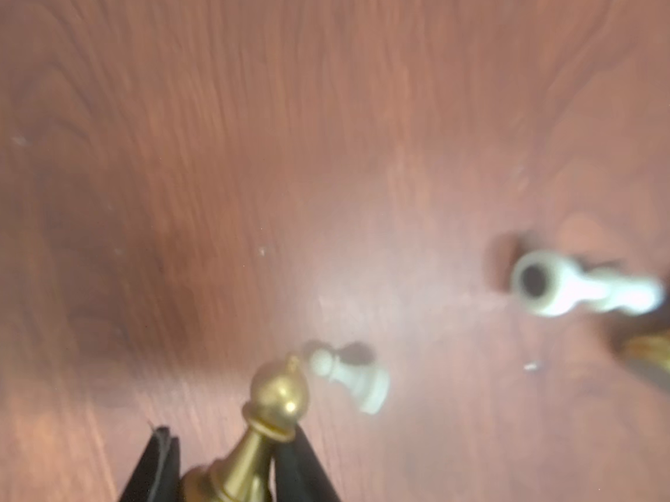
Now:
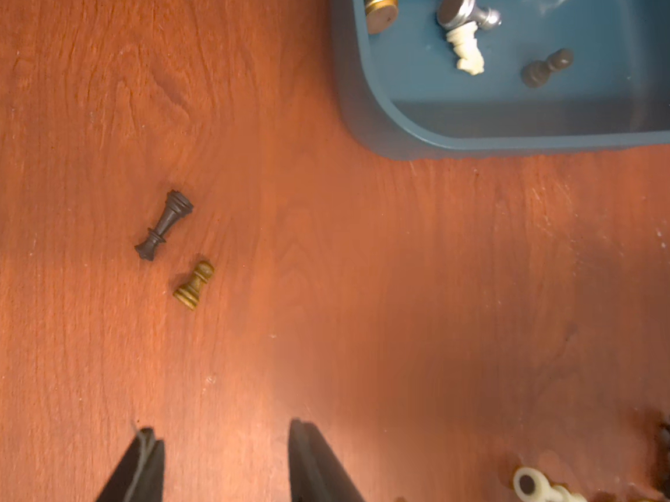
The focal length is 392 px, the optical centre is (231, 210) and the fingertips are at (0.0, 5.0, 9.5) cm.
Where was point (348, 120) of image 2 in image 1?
out of view
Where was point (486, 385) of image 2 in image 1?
[450, 129]
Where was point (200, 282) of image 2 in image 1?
out of view
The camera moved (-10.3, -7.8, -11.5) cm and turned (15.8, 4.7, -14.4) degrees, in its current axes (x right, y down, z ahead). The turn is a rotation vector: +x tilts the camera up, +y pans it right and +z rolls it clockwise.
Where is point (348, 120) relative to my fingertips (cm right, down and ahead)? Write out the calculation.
In image 1: out of view, so can't triangulate
Depth: about 24.6 cm
Right of the camera: about 7.4 cm
Down from the camera: about -5.3 cm
From the fingertips = (right, down, depth) - fingertips = (7.4, -5.3, 24.6) - (0.0, 5.0, 9.5) = (7.4, -10.3, 15.1) cm
Between the fingers? no
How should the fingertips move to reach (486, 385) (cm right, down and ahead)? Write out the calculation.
In image 1: (450, 129)
Lens distortion: small, but non-square pixels can throw off triangulation
Depth: about 25.4 cm
Right of the camera: about 16.6 cm
Down from the camera: about 10.7 cm
From the fingertips = (right, down, depth) - fingertips = (16.6, 10.7, 25.4) - (0.0, 5.0, 9.5) = (16.6, 5.7, 15.9) cm
Between the fingers? no
